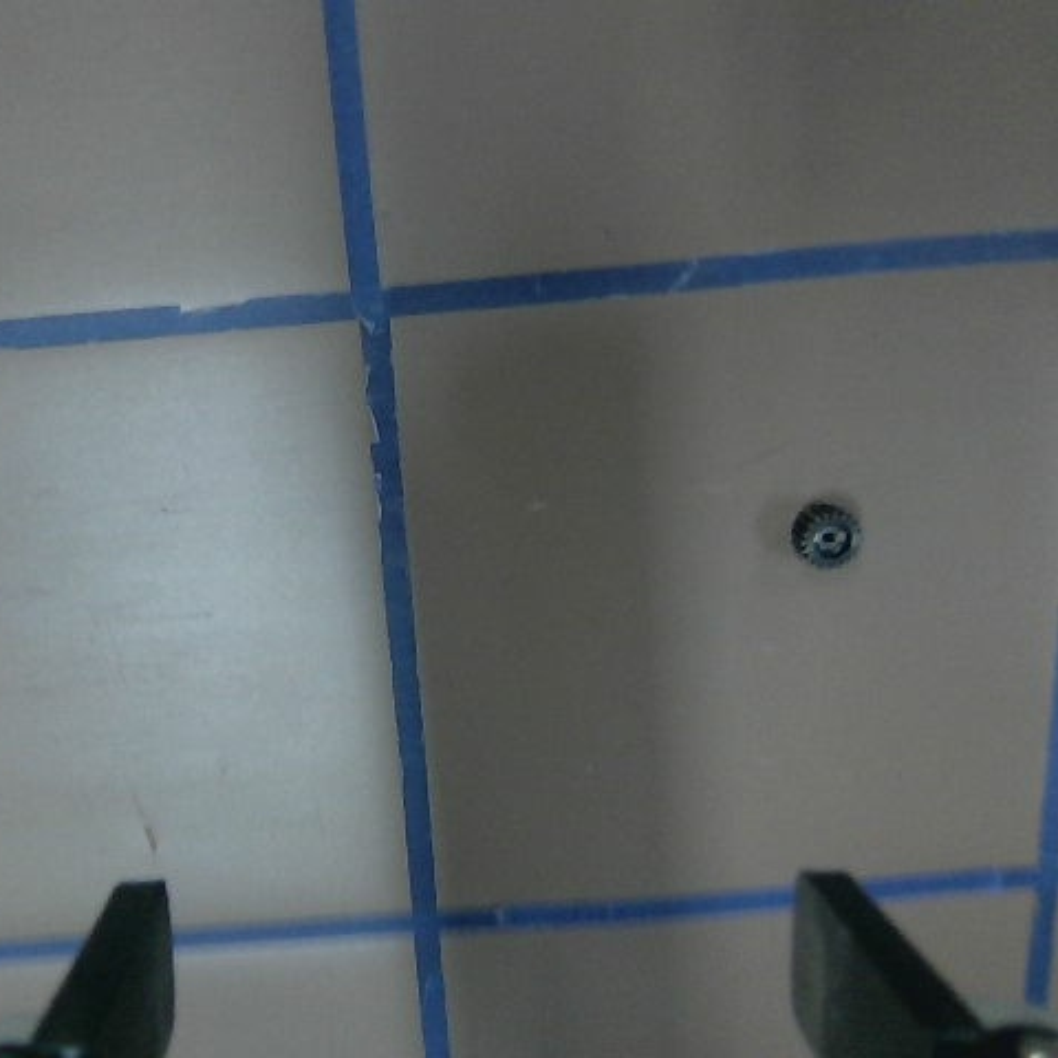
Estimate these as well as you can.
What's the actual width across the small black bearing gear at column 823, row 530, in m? Roughly 0.022 m.
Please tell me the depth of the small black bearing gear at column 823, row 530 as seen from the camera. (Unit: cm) It's about 35.2 cm away.
